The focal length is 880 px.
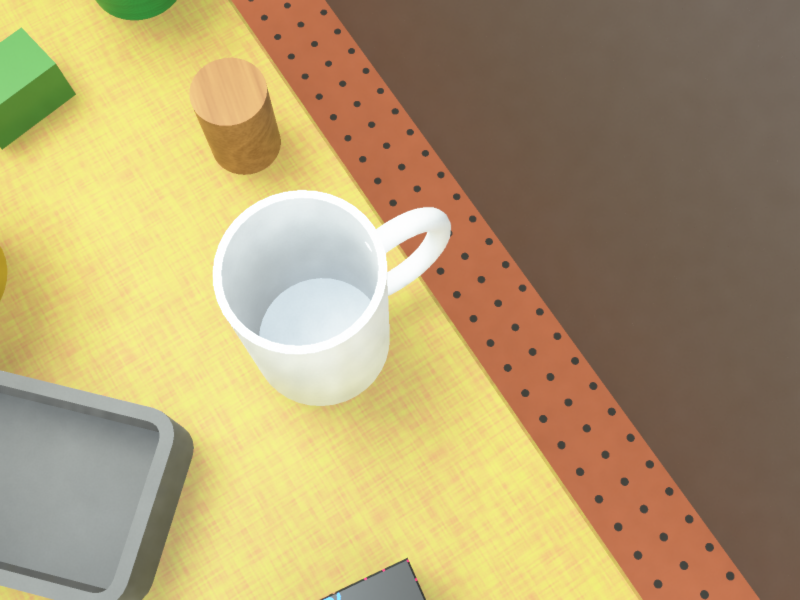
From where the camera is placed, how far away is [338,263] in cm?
40.1

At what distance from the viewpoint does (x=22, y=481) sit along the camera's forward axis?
39.6 cm

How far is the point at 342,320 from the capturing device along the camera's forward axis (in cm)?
41.8

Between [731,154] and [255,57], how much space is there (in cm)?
33.9

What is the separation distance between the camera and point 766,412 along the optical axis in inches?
30.13

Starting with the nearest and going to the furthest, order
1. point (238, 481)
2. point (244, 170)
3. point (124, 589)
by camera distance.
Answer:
point (124, 589) → point (238, 481) → point (244, 170)

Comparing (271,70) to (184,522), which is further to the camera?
(271,70)

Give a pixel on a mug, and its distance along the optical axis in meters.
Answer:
(318, 289), 0.423 meters

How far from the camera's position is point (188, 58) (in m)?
0.468

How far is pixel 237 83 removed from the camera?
0.406 meters

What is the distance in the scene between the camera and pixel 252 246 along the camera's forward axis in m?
0.356

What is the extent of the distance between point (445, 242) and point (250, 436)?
0.127 metres

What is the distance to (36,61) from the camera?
434 millimetres

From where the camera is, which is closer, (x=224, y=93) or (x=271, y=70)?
(x=224, y=93)

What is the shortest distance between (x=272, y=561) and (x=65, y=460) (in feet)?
0.346

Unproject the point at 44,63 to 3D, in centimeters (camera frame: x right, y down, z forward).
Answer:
(-17.6, -11.7, 43.4)

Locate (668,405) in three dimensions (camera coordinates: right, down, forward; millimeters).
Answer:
(293, 115, 955)

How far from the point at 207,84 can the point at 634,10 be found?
0.348 metres
